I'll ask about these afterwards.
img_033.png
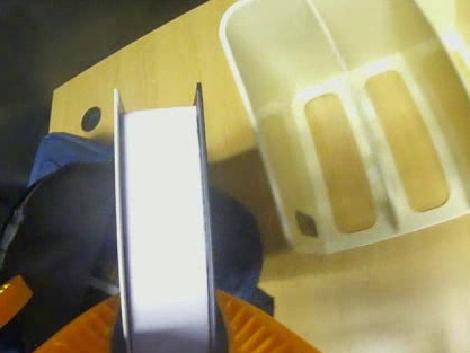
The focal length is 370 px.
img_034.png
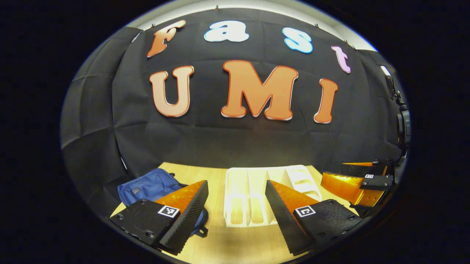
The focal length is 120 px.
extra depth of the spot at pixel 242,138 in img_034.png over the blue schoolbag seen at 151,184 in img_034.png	242 mm
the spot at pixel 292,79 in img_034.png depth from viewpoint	472 mm
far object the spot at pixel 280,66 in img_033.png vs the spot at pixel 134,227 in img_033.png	the spot at pixel 280,66 in img_033.png
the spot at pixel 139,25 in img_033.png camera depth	532 mm
